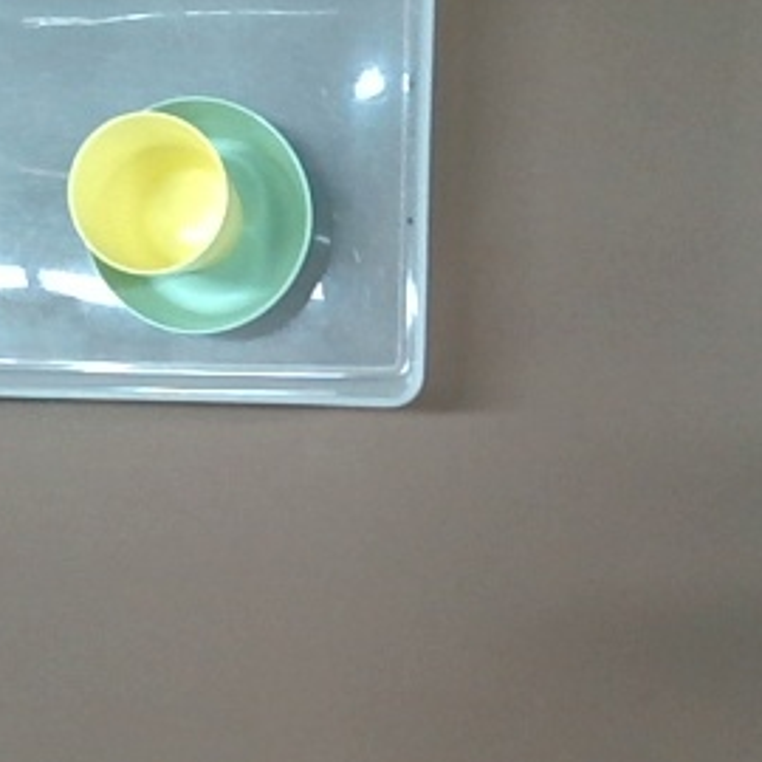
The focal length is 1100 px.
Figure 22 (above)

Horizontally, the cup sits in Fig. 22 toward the left.
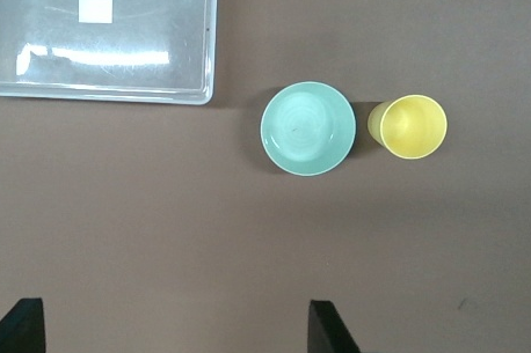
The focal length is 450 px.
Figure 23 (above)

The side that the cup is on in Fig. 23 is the right.
